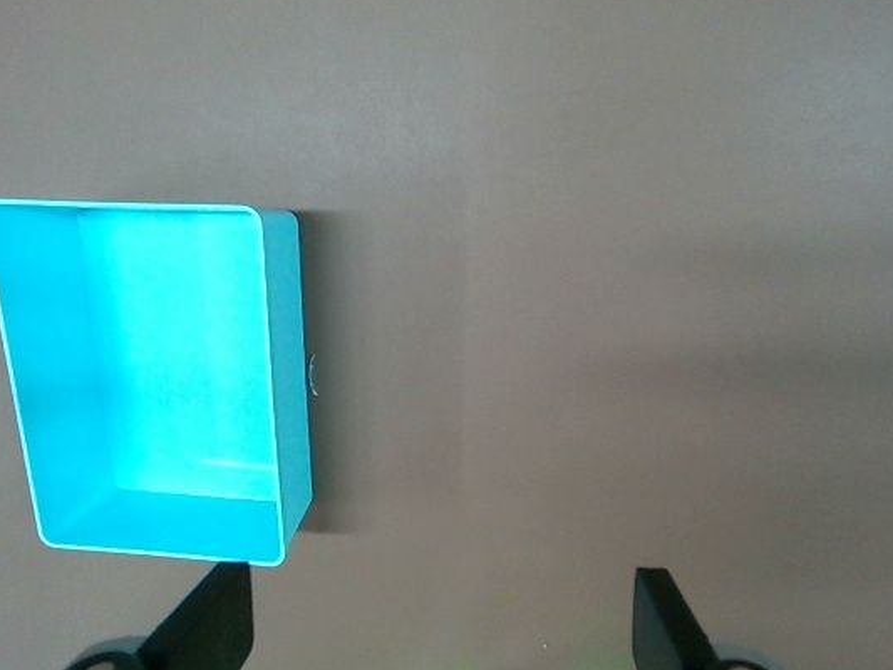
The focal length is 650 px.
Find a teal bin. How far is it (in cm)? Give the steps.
Location: (153, 319)
Endpoints: (146, 205), (146, 553)
Size in pixels = 553 − 205 = 348 px
True size ≈ 32.9 cm
Distance = focal length × true size / size in pixels = 650 × 32.9 / 348 = 61.5 cm
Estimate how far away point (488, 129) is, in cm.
56.8
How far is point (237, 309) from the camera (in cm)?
63.3
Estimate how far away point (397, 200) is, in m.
0.591
